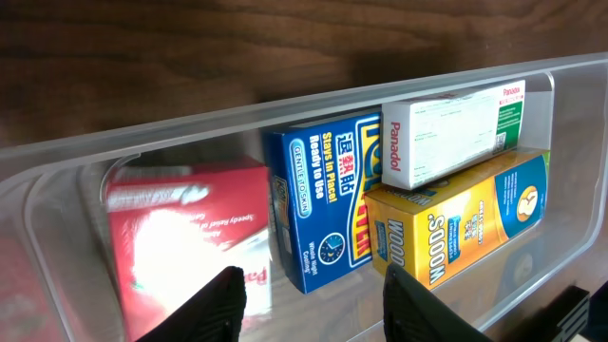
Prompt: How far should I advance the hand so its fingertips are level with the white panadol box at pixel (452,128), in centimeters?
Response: Roughly 10.7 centimeters.

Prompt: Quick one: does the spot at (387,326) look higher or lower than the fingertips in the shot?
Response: The spot at (387,326) is lower in the shot.

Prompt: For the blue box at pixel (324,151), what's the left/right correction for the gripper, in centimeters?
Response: Around 1.0 centimeters to the right.

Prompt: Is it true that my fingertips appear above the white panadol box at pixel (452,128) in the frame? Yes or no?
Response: No.

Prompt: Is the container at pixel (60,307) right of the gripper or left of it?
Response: Left!

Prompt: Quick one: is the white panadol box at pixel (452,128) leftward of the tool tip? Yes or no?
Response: No.

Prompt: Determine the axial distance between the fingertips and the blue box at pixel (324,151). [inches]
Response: That'd be 3.5 inches.

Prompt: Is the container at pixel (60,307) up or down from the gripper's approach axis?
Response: It's down in the gripper's frame.

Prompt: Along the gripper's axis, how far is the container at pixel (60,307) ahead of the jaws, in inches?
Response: Roughly 1.4 inches ahead of the tips.

